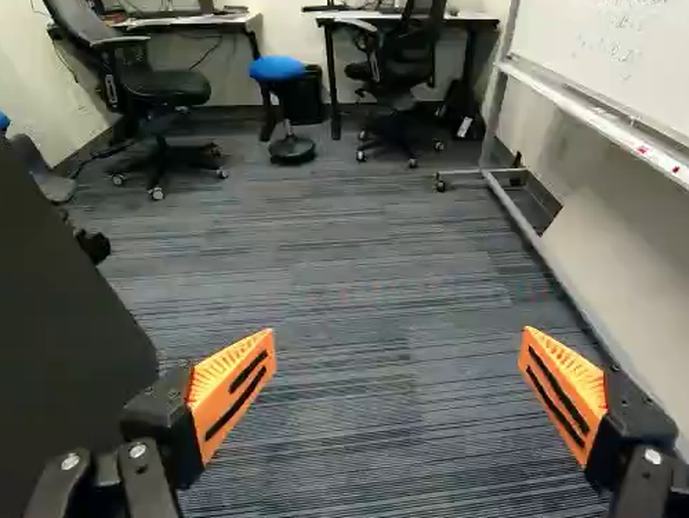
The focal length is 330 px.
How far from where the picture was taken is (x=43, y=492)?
0.333ft

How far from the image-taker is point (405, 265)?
1462mm

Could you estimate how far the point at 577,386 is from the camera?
118 millimetres

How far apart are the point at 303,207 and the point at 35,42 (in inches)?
74.55

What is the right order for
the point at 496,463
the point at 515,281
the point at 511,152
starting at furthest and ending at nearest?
the point at 511,152, the point at 515,281, the point at 496,463

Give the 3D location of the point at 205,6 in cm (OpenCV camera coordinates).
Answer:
(-98.7, -181.5, 251.5)

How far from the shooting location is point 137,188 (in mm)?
2167

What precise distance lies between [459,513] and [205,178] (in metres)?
2.178

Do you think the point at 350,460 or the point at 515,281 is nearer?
the point at 350,460

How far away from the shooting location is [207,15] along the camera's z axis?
2.376 m

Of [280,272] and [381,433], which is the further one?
[280,272]

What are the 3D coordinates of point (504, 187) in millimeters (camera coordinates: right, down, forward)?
(981, -442, 1909)

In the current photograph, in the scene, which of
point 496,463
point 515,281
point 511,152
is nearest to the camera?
point 496,463

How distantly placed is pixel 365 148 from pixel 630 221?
168.2 cm

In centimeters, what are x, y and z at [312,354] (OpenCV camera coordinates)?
(-10.7, 33.3, 116.8)

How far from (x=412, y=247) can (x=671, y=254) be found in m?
0.956

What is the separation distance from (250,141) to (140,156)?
2.423 feet

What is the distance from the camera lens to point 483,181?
1.982 meters

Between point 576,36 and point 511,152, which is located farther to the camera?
point 511,152

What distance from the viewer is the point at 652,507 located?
0.251ft

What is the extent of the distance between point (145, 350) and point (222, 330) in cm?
24.2

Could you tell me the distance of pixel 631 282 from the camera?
0.958m

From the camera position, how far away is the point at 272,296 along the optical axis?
1399 mm
